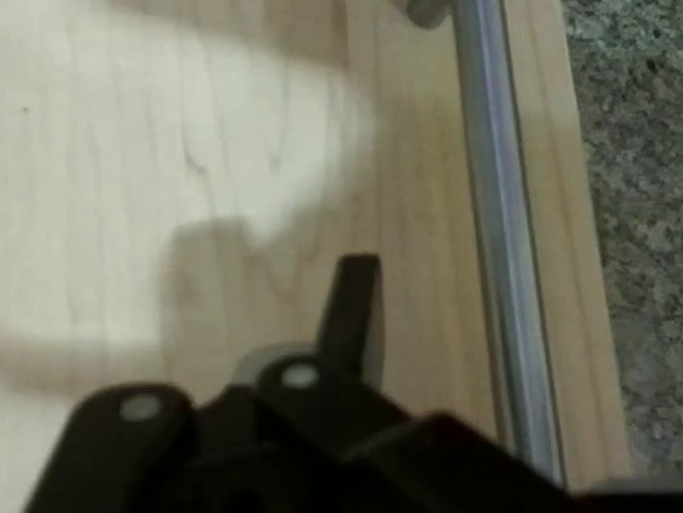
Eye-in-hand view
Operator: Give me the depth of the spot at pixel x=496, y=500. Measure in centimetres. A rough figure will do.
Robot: It's about 9 centimetres away.
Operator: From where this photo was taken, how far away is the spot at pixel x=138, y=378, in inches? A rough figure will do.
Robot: Its depth is about 7 inches.
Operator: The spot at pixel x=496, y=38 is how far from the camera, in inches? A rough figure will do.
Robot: Approximately 8 inches.
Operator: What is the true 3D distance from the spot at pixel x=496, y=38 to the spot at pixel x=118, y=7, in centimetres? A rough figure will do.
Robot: 8 centimetres or so.
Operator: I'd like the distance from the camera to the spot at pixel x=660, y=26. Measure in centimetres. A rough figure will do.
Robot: Estimated at 68 centimetres.
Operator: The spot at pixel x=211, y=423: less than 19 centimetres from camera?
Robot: Yes.
